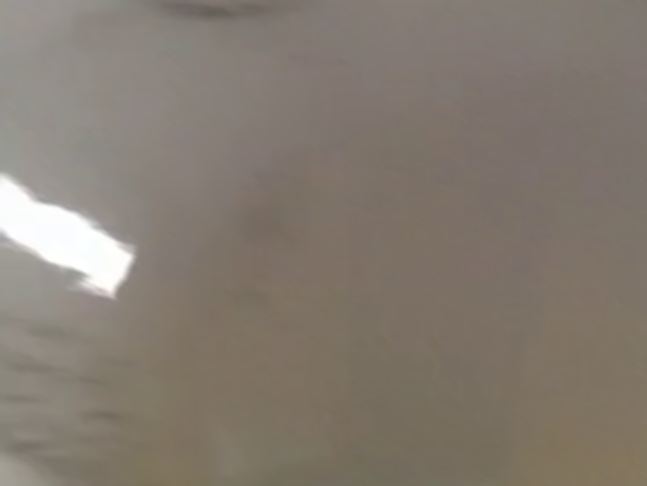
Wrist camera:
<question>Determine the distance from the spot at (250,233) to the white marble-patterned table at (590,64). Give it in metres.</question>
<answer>Roughly 0.032 metres</answer>
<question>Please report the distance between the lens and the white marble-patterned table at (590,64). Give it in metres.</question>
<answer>Roughly 0.074 metres</answer>
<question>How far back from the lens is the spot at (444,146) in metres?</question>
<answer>Roughly 0.078 metres</answer>
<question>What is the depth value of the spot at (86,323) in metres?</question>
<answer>Roughly 0.089 metres</answer>
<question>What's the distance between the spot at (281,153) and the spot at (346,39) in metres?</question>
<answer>Roughly 0.011 metres</answer>
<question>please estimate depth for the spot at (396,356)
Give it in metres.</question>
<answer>Roughly 0.085 metres</answer>
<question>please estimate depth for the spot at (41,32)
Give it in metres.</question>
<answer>Roughly 0.080 metres</answer>
